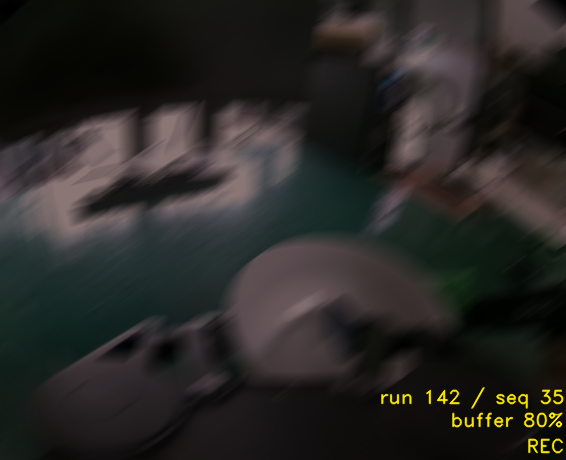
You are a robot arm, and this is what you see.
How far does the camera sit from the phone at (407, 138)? around 47.3 cm
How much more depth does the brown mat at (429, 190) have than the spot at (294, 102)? around 6.4 cm
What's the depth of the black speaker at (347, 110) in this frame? around 45.8 cm
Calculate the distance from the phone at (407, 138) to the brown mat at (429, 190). around 12.0 cm
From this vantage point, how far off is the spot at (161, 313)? around 15.5 cm
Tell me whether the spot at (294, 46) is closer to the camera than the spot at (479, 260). no
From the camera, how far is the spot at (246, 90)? around 33.5 cm
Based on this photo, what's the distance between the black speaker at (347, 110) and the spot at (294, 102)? around 12.9 cm
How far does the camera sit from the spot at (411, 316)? around 13.6 cm
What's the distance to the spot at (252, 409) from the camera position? around 5.1 cm
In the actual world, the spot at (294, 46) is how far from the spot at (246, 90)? around 10.7 cm
